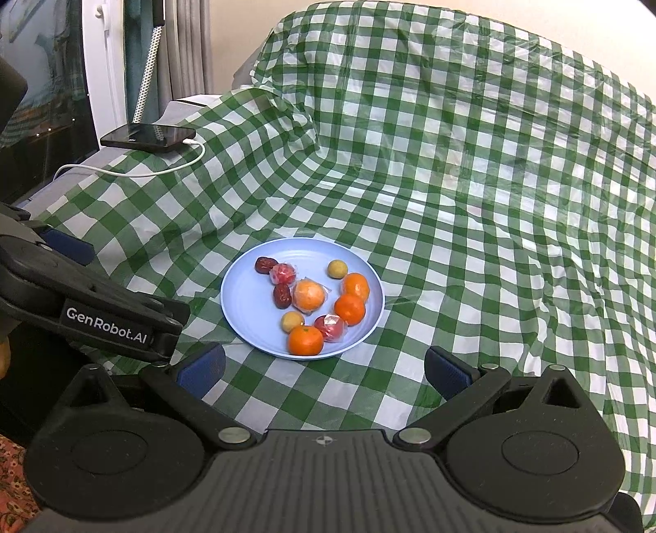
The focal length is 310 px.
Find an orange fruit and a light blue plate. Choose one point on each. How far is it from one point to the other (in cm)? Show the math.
Orange fruit: at (306, 339), depth ≈ 30.9 cm
Light blue plate: at (251, 311), depth ≈ 36.6 cm
Offset in the image plane ≈ 7.4 cm
Depth offset = 36.6 − 30.9 = 5.7 cm
Total distance = √(offset in the image plane² + depth offset²) = √(7.4² + 5.7²) = 9.3 cm
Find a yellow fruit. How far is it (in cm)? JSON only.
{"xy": [292, 319], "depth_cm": 33.6}
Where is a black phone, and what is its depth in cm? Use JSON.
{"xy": [149, 137], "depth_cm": 36.5}
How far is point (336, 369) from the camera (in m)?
0.32
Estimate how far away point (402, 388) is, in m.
0.30
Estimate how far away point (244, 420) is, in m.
0.27
